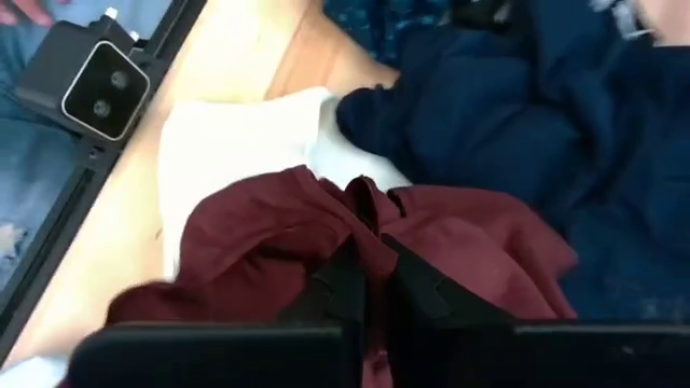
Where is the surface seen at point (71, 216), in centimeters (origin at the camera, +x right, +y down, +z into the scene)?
(-16.2, 1.4, 20.9)

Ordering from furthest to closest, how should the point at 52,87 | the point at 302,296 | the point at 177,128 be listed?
the point at 177,128 > the point at 52,87 > the point at 302,296

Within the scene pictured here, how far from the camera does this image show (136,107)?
20.0 centimetres

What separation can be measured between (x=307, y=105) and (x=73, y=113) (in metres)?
0.112

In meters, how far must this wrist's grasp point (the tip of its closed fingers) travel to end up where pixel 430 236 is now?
0.030

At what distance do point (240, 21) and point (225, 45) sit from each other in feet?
0.067

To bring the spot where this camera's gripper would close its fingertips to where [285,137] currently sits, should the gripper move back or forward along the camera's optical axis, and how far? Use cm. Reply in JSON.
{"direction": "forward", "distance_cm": 7.6}

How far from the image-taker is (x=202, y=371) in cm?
3.6

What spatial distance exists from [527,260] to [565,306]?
0.077 feet

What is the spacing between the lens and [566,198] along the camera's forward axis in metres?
0.177

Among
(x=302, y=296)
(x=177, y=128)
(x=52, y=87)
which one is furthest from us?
(x=177, y=128)

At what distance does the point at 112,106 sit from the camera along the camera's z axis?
185 mm

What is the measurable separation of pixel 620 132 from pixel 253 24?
8.78 inches

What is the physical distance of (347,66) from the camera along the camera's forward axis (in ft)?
0.749

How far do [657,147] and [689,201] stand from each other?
29mm

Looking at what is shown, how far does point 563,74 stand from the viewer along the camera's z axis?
0.577 feet

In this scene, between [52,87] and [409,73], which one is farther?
[409,73]

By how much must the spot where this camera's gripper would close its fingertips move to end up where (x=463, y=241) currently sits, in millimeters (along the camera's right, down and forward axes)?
(36, 1, 27)

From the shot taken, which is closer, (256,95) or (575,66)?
(575,66)

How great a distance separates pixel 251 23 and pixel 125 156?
117mm

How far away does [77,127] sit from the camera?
0.569 ft

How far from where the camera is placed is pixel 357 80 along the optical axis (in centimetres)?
22.7

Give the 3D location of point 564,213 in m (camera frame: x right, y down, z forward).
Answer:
(0.114, 0.011, 0.179)

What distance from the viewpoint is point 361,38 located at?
0.219 m

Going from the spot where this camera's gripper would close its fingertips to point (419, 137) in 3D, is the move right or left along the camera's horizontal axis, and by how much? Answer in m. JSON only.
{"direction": "right", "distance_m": 0.030}

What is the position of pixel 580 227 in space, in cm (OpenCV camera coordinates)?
(12.2, 1.8, 17.9)
